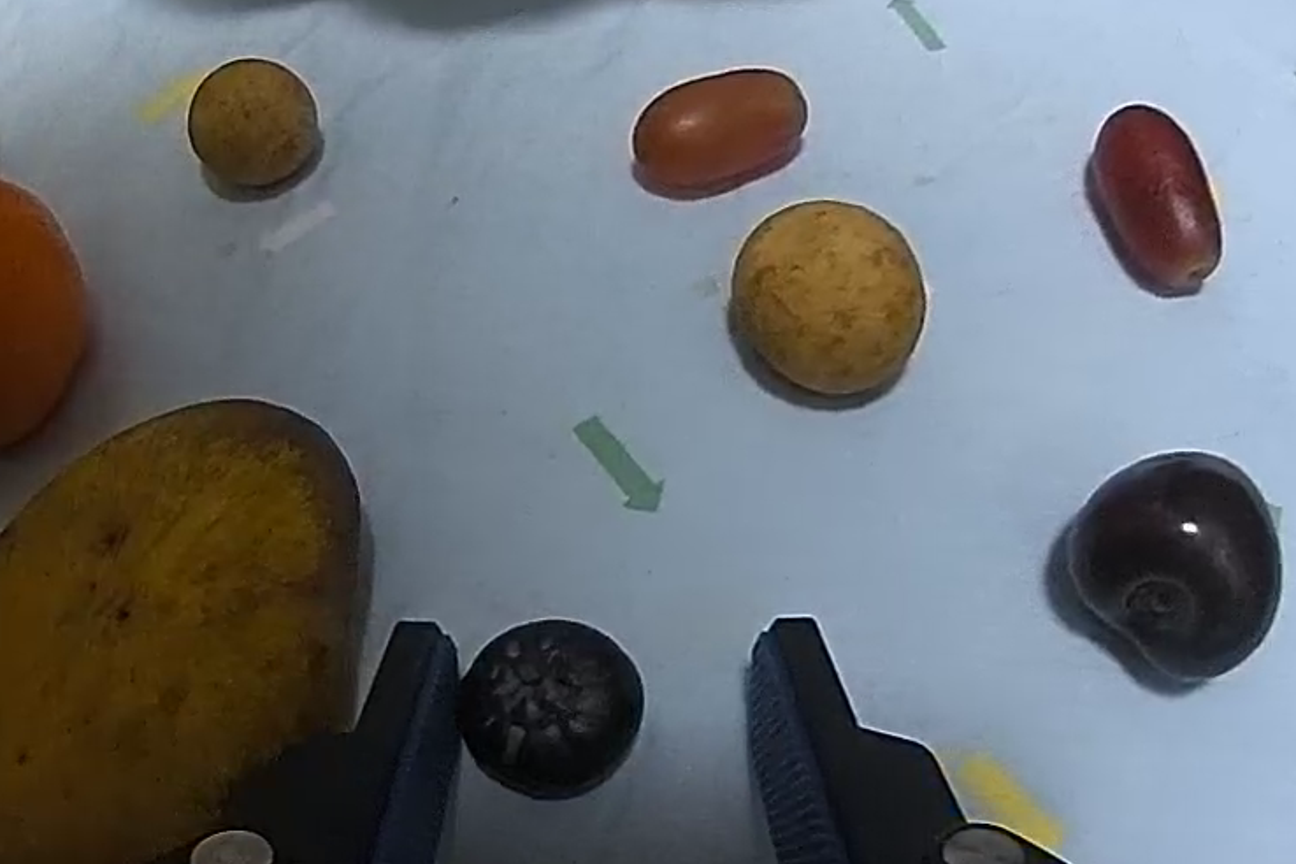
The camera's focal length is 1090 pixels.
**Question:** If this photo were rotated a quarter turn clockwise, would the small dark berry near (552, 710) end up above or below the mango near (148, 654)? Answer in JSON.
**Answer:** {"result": "below"}

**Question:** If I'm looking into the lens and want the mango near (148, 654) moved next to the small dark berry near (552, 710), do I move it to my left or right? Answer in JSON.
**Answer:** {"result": "left"}

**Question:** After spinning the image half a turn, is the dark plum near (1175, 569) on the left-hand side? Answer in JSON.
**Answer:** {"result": "yes"}

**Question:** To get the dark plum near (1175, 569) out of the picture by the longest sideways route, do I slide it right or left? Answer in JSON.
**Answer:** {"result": "left"}

